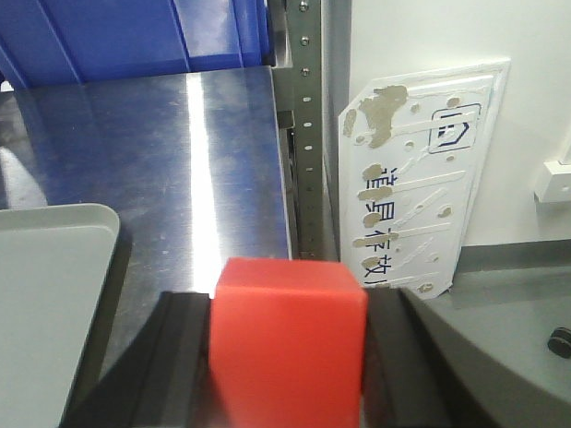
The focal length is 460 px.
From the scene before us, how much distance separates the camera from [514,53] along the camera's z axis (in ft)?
2.569

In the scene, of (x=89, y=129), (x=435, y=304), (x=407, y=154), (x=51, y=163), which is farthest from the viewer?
(x=435, y=304)

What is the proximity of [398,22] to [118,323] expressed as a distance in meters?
0.649

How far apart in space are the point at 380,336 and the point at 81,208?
1.037ft

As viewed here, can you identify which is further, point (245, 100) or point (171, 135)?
point (245, 100)

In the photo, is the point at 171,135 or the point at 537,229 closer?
the point at 171,135

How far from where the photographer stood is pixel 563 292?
1.158m

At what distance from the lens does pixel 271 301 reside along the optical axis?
0.092 m

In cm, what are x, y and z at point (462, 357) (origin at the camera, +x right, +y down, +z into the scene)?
(3.0, 2.4, 7.9)

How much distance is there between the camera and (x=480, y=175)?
95.3 centimetres

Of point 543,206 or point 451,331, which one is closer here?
point 451,331

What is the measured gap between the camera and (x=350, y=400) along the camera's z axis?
95 millimetres

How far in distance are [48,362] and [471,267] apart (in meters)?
1.107

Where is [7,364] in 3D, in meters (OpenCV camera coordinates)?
(-0.172, 0.094, 0.289)

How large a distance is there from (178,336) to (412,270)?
1.077m

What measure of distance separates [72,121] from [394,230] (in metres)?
0.713

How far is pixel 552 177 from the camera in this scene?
0.944 meters

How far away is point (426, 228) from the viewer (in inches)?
40.18

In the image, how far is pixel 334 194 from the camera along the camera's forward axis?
38.00 inches

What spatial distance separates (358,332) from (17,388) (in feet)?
0.874

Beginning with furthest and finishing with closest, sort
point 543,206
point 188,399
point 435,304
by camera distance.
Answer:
point 435,304, point 543,206, point 188,399

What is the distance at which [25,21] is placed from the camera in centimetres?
48.9

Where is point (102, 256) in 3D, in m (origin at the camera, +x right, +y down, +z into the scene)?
(-0.135, 0.032, 0.341)
